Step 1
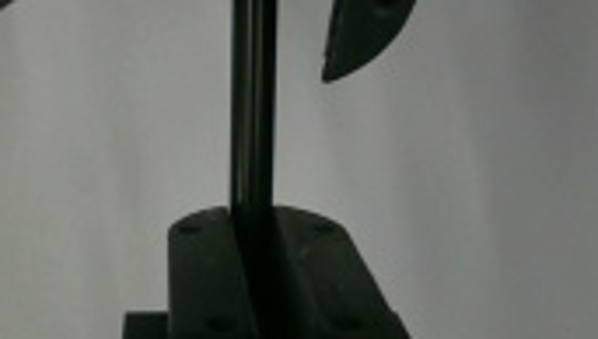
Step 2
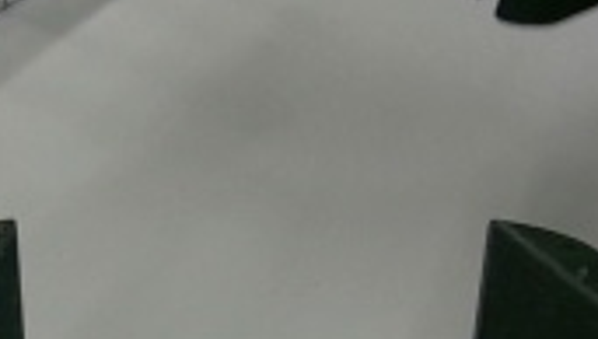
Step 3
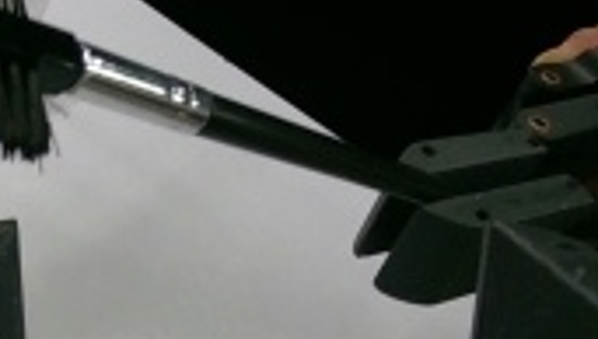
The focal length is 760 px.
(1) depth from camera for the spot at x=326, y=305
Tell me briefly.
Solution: 345 mm from the camera.
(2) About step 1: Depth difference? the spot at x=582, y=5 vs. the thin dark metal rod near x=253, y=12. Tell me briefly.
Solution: Estimated 81 mm.
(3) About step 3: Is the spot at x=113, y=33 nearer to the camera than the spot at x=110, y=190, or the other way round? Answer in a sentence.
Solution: The spot at x=110, y=190 is nearer.
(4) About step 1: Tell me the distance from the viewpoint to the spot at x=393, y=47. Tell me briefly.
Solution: 175 mm from the camera.
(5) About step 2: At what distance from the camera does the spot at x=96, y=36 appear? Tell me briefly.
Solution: Close to 306 mm.
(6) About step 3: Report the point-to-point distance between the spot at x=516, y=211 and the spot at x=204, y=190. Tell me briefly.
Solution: Approximately 234 mm.
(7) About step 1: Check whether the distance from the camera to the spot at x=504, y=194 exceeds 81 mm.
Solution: Yep.
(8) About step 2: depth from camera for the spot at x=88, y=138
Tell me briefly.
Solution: 263 mm from the camera.
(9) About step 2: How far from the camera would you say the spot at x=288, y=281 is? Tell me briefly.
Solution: 246 mm.
